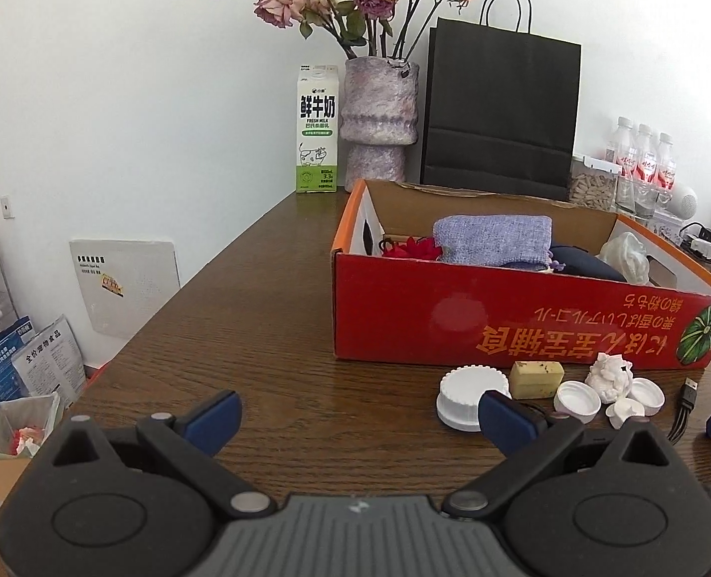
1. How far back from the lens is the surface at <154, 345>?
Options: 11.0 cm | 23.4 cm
23.4 cm
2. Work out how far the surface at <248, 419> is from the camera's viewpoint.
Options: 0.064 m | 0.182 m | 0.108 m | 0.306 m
0.182 m
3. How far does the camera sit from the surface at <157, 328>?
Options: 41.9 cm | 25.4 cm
25.4 cm
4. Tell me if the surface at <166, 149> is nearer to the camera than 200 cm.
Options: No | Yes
Yes
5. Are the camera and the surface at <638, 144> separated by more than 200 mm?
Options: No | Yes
Yes
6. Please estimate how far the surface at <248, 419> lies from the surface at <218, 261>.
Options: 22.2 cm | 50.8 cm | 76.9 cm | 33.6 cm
22.2 cm
